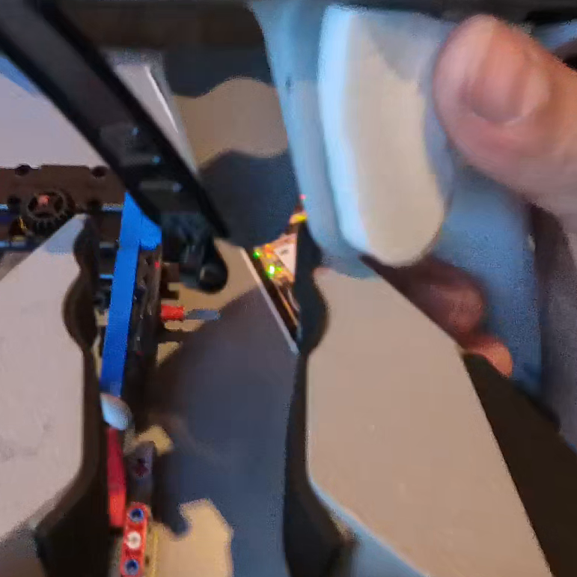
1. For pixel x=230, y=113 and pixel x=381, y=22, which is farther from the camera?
It's pixel x=230, y=113.
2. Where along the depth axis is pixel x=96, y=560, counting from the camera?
I'd say 7.5 cm.
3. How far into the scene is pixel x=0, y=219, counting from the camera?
The camera is 21.6 cm from pixel x=0, y=219.
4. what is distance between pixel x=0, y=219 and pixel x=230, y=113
The distance is about 13.0 cm.
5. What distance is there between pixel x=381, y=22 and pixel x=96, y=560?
I get 8.9 cm.
